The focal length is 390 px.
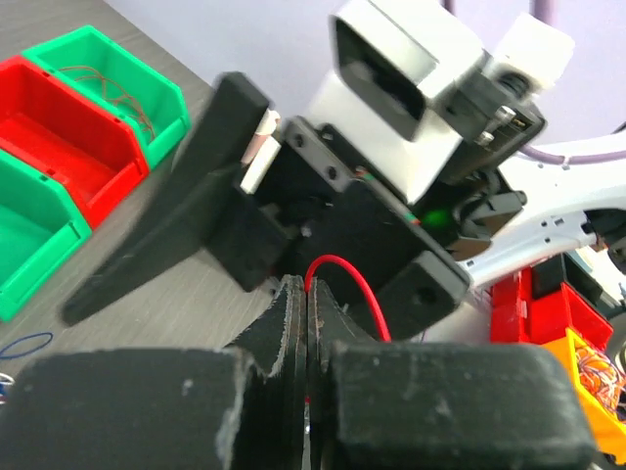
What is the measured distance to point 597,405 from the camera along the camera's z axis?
0.567m

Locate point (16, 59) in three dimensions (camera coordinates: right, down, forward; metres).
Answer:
(-0.333, -0.199, 0.425)

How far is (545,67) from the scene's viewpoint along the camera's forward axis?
0.119 meters

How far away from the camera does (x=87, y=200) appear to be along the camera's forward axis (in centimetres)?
46.5

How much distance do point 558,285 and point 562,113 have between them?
328 millimetres

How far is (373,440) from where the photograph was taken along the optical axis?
2.9 cm

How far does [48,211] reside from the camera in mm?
396

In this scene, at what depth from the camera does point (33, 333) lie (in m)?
0.368

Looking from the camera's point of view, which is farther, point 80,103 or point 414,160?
point 80,103

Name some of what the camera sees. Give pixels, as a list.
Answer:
- red cable (359, 279)

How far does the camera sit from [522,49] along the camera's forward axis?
118mm

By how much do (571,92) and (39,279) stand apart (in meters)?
0.753

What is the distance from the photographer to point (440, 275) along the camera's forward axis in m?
0.134

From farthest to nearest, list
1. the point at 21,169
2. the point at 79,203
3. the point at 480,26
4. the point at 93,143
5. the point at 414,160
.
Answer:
1. the point at 480,26
2. the point at 93,143
3. the point at 79,203
4. the point at 21,169
5. the point at 414,160

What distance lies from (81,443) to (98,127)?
52.2 cm

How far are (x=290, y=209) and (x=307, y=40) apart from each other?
58.5cm

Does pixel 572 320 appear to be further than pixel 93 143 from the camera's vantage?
Yes

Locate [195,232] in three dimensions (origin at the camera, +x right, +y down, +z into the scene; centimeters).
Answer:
(-5.7, -0.2, 18.4)
